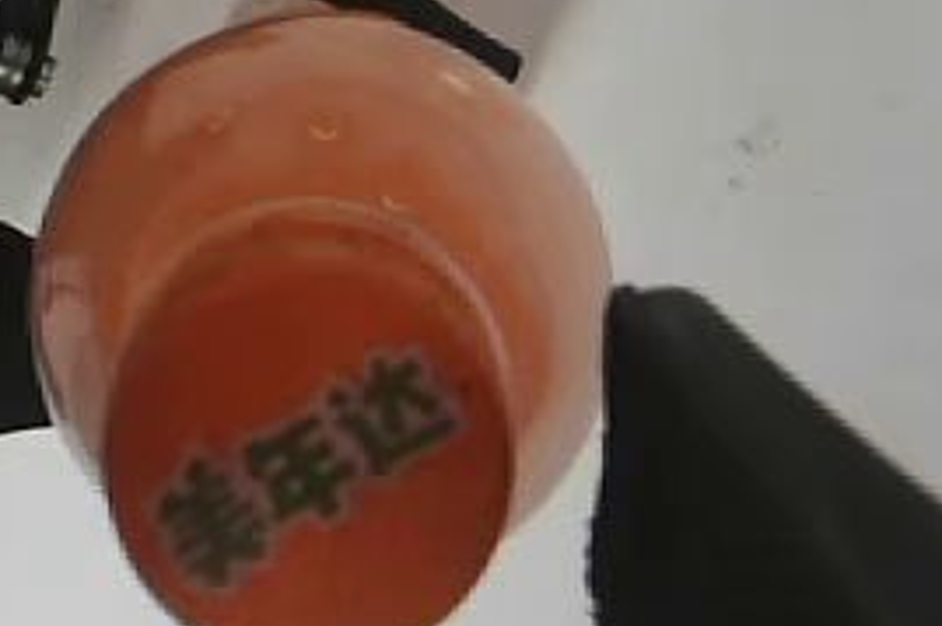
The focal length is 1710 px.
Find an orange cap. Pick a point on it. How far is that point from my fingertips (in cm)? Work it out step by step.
Where the fingertips would meet: pixel (243, 436), depth ~ 12.1 cm
Orange cap: pixel (309, 456), depth ~ 11.9 cm
Forward = object depth - fingertip depth = 11.9 - 12.1 = -0.2 cm
Right of the fingertips ~ 0.5 cm
Down from the fingertips ~ 0.1 cm
Straight-line distance = sqrt(forward**2 + right**2 + down**2) = sqrt((-0.2)**2 + 0.5**2 + 0.1**2) = 0.5 cm
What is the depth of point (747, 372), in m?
0.104
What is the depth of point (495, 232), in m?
0.150
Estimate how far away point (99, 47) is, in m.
0.362
